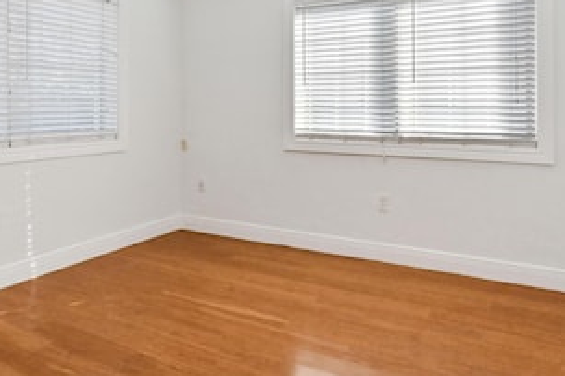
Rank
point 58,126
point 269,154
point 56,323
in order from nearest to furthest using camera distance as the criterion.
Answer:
point 56,323
point 58,126
point 269,154

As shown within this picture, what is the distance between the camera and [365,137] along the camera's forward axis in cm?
392

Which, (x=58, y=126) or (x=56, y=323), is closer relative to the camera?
(x=56, y=323)

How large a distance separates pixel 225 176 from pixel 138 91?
3.56 ft

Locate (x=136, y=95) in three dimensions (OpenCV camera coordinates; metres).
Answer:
(-1.27, -0.82, 4.29)

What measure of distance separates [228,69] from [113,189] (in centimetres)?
143

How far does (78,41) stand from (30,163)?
992 millimetres

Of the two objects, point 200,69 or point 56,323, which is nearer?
point 56,323

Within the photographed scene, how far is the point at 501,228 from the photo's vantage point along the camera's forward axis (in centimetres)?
348

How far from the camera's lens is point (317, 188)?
4.18m

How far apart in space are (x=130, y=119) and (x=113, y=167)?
434mm

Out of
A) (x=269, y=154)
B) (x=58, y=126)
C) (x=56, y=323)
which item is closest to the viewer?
(x=56, y=323)

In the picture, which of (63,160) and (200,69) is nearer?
(63,160)

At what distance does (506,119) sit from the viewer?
336 cm

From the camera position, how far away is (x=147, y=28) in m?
4.30

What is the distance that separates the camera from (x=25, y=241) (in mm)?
3564

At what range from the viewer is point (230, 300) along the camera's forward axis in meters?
3.22

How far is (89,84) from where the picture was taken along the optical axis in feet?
12.8

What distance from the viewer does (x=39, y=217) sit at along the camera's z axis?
3.64 meters

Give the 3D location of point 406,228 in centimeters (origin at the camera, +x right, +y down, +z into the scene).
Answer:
(91, 27, 383)

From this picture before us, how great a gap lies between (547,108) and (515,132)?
0.25 meters

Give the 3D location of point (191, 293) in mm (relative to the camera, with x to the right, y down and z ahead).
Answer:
(-575, 638, 3327)

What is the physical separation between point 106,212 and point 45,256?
0.60m
